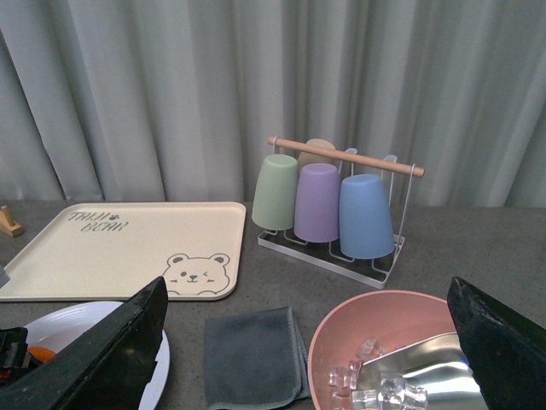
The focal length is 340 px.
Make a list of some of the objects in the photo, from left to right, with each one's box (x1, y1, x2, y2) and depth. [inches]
cream bear tray: [0, 202, 246, 301], 23.7 in
wooden object: [0, 206, 24, 237], 25.5 in
white plate: [25, 302, 170, 410], 16.7 in
orange object: [27, 346, 55, 362], 14.2 in
dark gray cloth: [204, 307, 310, 410], 15.8 in
green cup: [252, 154, 299, 231], 21.1 in
cup drying rack: [258, 137, 425, 290], 20.8 in
purple cup: [294, 163, 340, 243], 19.6 in
beige cup: [298, 138, 337, 172], 21.8 in
pink bowl: [308, 290, 456, 410], 14.9 in
blue cup: [340, 174, 395, 260], 18.3 in

